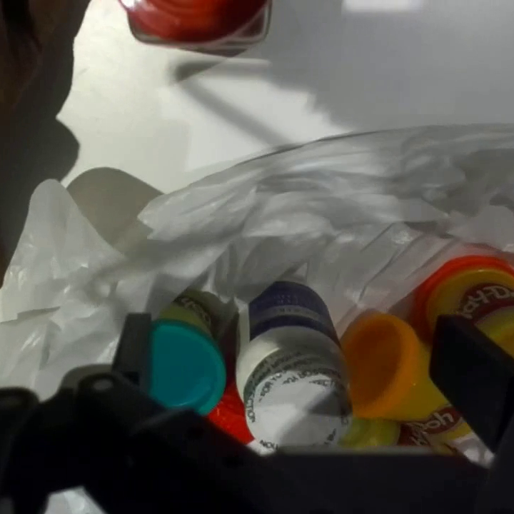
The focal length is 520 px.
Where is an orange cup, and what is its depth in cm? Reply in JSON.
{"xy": [378, 364], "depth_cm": 23.9}
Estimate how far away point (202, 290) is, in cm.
25.8
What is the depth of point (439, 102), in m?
0.23
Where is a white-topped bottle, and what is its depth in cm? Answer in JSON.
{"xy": [296, 399], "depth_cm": 19.2}
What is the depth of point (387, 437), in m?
0.26
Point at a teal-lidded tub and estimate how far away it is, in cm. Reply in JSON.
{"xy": [185, 368], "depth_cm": 22.9}
